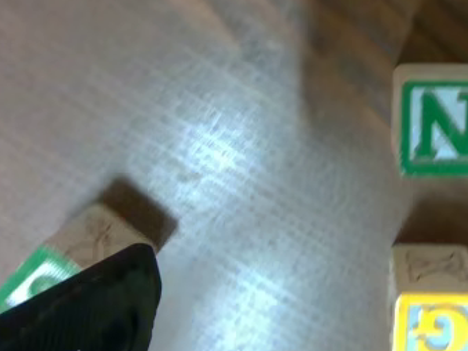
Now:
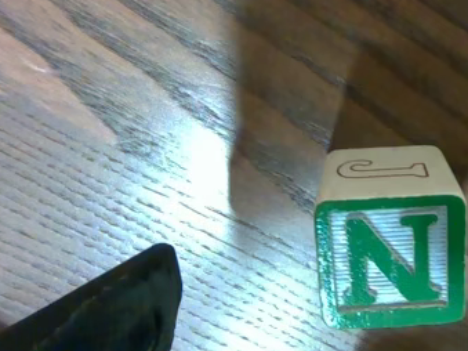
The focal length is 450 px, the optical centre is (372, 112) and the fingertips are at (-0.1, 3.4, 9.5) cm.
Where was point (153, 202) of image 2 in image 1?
[262, 100]
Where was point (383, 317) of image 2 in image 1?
[440, 168]
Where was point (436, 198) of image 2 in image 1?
out of view
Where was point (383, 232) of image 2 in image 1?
[446, 104]
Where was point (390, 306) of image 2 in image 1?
[445, 160]
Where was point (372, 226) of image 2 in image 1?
[440, 99]
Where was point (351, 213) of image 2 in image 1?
[426, 89]
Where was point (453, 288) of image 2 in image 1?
out of view
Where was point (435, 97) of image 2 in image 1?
out of view
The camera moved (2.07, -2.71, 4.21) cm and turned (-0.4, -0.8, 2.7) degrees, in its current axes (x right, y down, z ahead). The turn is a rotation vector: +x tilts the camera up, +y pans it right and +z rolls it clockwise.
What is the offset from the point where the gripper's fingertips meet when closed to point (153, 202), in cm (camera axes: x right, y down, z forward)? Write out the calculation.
In image 1: (262, 100)
Lens distortion: small
With the camera's turn undone = (262, 100) rotated by (0.4, 0.8, -2.7) degrees = (268, 102)
Parallax in x = 268 − 153 = 115 px
Pixels from centre = 268 − 372 = -104 px
Depth = (focal length × move right − pixels from centre × move ahead) / parallax = (450 × 2.07 − (-104) × 4.21) / 115 = (931.5 − (-437.84)) / 115 = 1369.34 / 115 = 11.9 cm
Right of the camera = (x − centre x) × depth / focal length = (153 − 372) × 11.9 / 450 = -5.8 cm
Down from the camera = (y − centre y) × depth / focal length = (202 − 112) × 11.9 / 450 = 2.4 cm
From the fingertips = (right, down, depth) − fingertips = (-5.8, 2.4, 11.9) − (-0.1, 3.4, 9.5) = (-5.7, -1.0, 2.4) cm
If I closed now, would that point be between the fingertips? no
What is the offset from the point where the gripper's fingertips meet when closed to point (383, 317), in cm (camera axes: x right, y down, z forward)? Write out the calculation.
In image 1: (440, 168)
Lens distortion: small
With the camera's turn undone = (440, 168) rotated by (0.4, 0.8, -2.7) degrees = (449, 162)
Parallax in y = 162 − 317 = -155 px
Pixels from centre = 162 − 112 = 50 px
Depth = (focal length × move down − pixels from centre × move ahead) / parallax = (450 × (-2.71) − 50 × 4.21) / (-155) = (-1219.5 − 210.5) / (-155) = -1430 / (-155) = 9.2 cm
Right of the camera = (x − centre x) × depth / focal length = (383 − 372) × 9.2 / 450 = 0.2 cm
Down from the camera = (y − centre y) × depth / focal length = (317 − 112) × 9.2 / 450 = 4.2 cm
From the fingertips = (right, down, depth) − fingertips = (0.2, 4.2, 9.2) − (-0.1, 3.4, 9.5) = (0.3, 0.8, -0.3) cm
If I closed now, would that point be between the fingertips? yes
